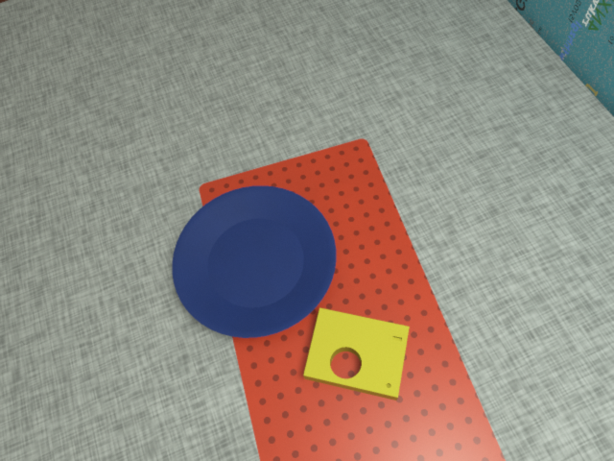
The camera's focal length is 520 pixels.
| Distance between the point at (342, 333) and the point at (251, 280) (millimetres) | 146 millimeters |
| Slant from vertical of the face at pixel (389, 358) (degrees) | 90 deg |
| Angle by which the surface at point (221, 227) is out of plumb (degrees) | 69 deg |
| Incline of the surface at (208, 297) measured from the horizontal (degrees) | 22 deg |
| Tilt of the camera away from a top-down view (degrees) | 27 deg |
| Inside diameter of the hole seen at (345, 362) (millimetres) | 38 millimeters |
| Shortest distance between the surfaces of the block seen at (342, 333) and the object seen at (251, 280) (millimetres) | 5 millimeters |
